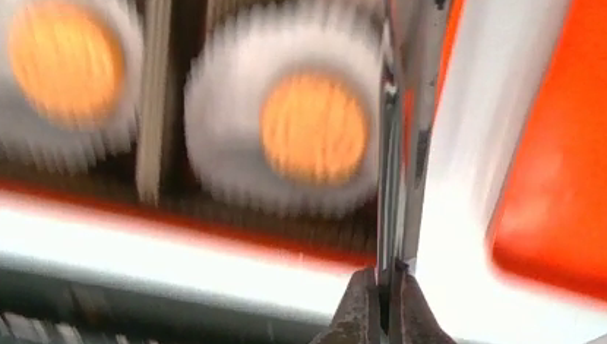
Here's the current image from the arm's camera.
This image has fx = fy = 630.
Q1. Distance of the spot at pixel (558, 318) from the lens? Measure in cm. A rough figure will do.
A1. 31 centimeters

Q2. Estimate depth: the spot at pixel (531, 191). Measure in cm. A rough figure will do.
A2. 29 centimeters

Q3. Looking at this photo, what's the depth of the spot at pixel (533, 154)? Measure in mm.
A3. 284 millimeters

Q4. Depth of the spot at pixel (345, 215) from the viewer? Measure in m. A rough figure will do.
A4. 0.29 meters

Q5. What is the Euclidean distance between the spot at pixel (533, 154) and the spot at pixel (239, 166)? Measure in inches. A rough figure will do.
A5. 5 inches

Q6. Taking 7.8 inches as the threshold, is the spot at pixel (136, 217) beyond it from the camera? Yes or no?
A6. yes

